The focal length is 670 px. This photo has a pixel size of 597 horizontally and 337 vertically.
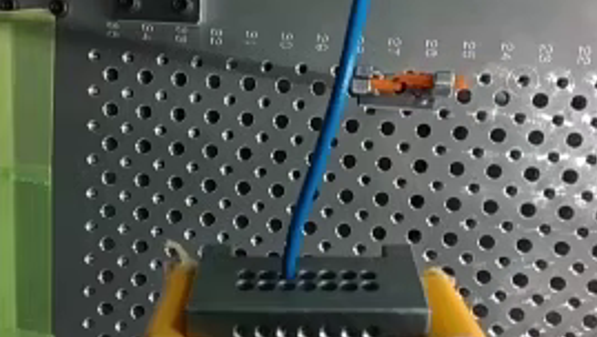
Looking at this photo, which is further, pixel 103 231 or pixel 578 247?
pixel 103 231

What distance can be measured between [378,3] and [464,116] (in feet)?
0.26

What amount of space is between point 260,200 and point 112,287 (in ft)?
0.35

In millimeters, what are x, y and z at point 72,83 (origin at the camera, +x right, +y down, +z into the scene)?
(-131, -50, 391)

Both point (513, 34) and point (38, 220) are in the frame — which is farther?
point (38, 220)

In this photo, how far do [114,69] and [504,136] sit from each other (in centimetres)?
22.5

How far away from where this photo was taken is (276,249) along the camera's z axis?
0.39 metres

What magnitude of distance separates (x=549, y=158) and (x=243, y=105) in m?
0.17

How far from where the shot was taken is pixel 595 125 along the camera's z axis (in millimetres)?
363

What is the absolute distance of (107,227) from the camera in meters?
0.40

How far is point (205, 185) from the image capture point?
39.1 centimetres

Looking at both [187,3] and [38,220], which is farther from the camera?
[38,220]

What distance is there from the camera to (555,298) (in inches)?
14.72

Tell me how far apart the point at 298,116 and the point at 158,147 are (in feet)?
0.28

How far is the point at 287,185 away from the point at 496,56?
0.13 m

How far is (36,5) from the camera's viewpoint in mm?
389

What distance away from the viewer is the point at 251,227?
1.272ft

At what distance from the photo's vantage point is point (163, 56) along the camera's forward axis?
38.5 centimetres

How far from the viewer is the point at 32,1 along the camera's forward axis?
0.39m

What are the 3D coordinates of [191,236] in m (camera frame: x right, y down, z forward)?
(-0.063, 0.040, 0.393)

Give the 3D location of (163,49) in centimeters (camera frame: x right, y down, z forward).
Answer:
(-7.7, -6.8, 38.3)
